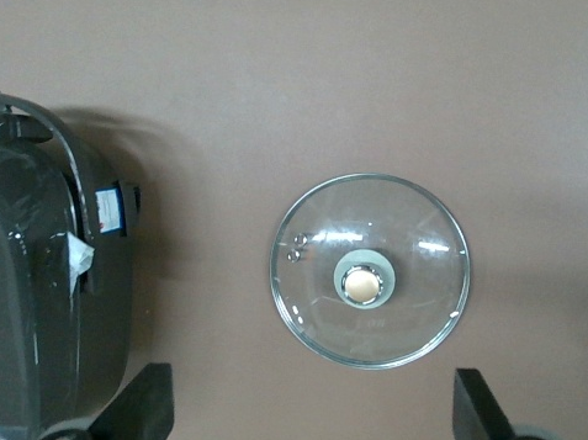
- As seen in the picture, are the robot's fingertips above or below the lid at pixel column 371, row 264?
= below
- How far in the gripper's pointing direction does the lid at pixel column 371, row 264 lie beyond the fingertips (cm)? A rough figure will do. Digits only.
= 37
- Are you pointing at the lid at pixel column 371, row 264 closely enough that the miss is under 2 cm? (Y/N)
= N
